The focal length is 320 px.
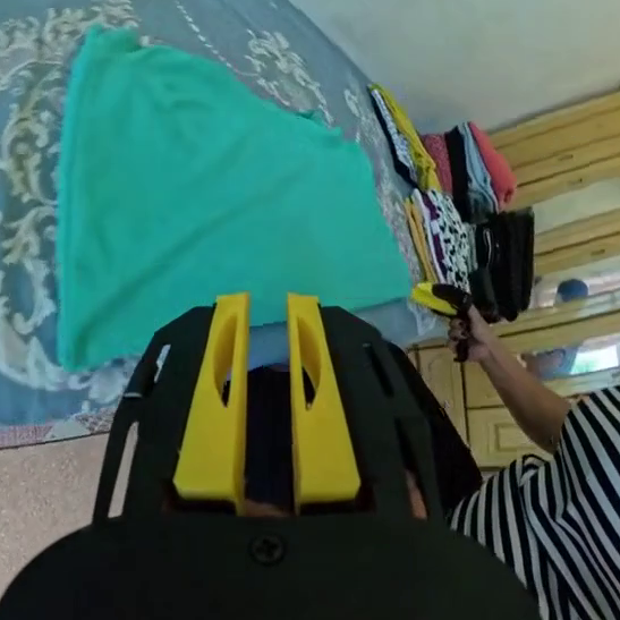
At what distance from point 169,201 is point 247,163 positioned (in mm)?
170

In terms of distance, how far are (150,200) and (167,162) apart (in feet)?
0.209

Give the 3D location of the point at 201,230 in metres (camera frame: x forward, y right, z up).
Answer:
(0.364, -0.131, 0.097)

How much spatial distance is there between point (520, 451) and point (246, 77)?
244.9 centimetres

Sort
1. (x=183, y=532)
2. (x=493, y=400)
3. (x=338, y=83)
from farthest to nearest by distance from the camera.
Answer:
1. (x=493, y=400)
2. (x=338, y=83)
3. (x=183, y=532)

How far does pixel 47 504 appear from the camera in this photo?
56.2 cm

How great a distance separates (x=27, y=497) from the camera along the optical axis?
526 millimetres

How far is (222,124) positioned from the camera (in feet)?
1.372

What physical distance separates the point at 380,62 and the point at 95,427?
185.3 cm

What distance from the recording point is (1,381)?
0.560 feet

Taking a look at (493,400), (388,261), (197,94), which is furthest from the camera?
(493,400)

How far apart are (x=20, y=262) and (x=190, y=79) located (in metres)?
0.344

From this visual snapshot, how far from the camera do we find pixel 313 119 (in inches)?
25.07

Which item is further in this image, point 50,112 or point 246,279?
point 246,279

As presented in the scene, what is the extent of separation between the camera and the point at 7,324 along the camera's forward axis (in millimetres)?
179

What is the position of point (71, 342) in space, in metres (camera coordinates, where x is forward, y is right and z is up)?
(0.221, -0.201, -0.029)

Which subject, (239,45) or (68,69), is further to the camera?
(239,45)

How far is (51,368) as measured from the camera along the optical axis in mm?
206

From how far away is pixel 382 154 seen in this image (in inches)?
42.55

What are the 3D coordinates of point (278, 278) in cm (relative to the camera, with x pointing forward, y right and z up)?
(45.8, -4.6, 4.6)

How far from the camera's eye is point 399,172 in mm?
1184

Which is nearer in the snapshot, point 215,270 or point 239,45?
point 215,270

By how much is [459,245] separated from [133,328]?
1.175 metres
